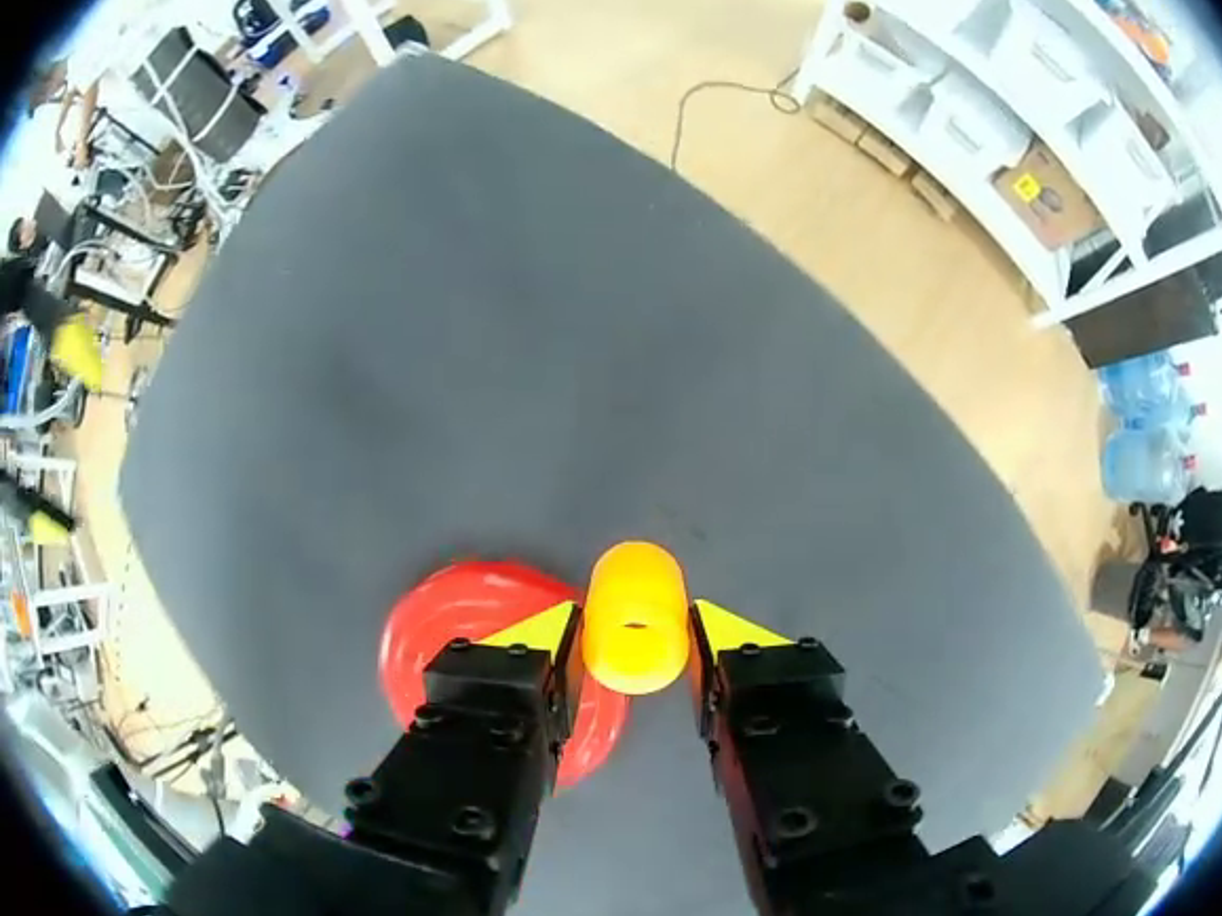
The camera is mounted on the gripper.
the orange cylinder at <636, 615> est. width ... 2.6 centimeters.
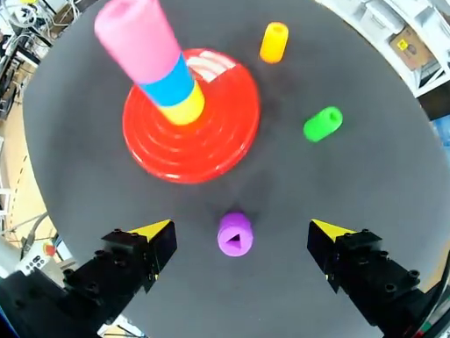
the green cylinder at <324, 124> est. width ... 2.5 centimeters.
